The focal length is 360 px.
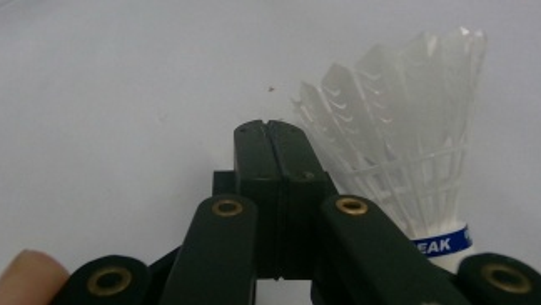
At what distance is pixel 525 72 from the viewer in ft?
0.583

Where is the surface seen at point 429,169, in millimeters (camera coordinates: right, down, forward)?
(51, 6, 122)

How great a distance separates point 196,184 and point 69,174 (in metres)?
0.051

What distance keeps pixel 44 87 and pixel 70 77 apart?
1.2cm

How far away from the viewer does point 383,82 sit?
130mm

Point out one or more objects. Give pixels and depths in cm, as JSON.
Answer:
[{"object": "white feather shuttlecock", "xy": [404, 152], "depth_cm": 12.0}]

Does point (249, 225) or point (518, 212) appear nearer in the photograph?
point (249, 225)

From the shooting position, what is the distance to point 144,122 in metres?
0.149

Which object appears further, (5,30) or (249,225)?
(5,30)

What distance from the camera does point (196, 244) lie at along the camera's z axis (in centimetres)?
6.4

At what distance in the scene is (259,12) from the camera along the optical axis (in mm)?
179

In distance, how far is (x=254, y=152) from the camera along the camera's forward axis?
98 millimetres

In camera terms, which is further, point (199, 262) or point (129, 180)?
point (129, 180)

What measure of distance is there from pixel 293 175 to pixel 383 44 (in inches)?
4.64

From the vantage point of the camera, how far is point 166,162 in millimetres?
143

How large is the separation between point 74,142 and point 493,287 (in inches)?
5.70

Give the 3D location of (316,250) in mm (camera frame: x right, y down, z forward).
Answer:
(10, 22, 82)

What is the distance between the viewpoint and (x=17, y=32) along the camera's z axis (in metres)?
0.161
